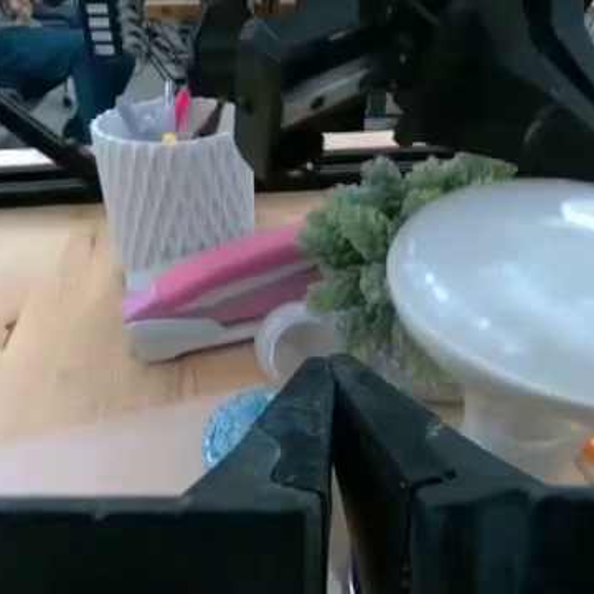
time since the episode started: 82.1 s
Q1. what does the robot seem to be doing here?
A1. it seems to be reaching its gripper in among the items on a wooden table, maybe to pick one up.

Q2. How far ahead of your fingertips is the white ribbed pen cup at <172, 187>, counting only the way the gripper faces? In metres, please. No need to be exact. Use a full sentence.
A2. Moving straight along its axis, the tool tip reaches the level of the white ribbed pen cup at <172, 187> after 0.27 m.

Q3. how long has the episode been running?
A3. it's been running for 82.1 seconds.

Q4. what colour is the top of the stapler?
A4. pink

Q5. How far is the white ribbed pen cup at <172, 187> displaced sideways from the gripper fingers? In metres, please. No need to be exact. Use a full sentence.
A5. Measured left/right from the fingertips, the white ribbed pen cup at <172, 187> sits 0.08 m left.

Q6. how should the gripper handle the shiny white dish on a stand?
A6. grip it gently and keep it upright, since it looks smooth and could slip or tip over.

